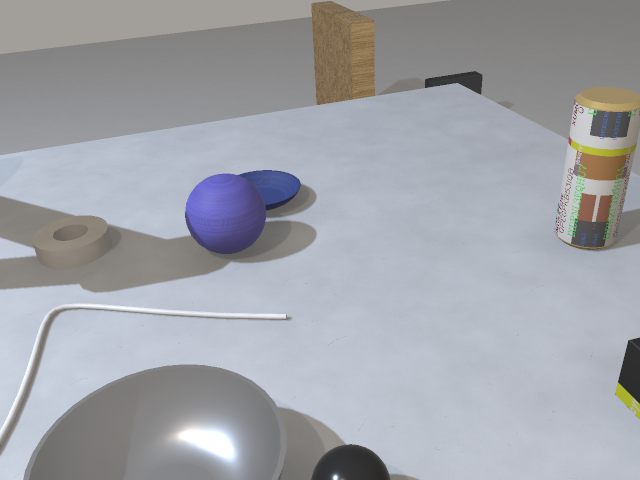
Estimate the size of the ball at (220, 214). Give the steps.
Actual size ≈ 7.0 cm
Edges: (185, 214), (265, 214)
Size in pixels = 265 - 185 = 80 px
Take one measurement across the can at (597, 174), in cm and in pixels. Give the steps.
Actual size ≈ 13.9 cm
Edges: (586, 249), (611, 87)
Size in pixels = √((611 - 586)² + (249 - 87)²) = 164 px
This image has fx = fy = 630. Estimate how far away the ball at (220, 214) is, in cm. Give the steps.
Distance = focal length · actual size / size in pixels = 630 · 7.0 / 80 = 55.1 cm
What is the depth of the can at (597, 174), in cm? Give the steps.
Distance = focal length · actual size / size in pixels = 630 · 13.9 / 164 = 53.4 cm
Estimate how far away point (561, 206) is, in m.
0.566
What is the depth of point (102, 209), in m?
0.684
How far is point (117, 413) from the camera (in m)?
0.382
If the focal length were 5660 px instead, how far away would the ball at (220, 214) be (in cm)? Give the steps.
Distance = focal length · actual size / size in pixels = 5660 · 7.0 / 80 = 495.2 cm
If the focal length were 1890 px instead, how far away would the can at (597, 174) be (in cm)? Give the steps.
Distance = focal length · actual size / size in pixels = 1890 · 13.9 / 164 = 160.2 cm
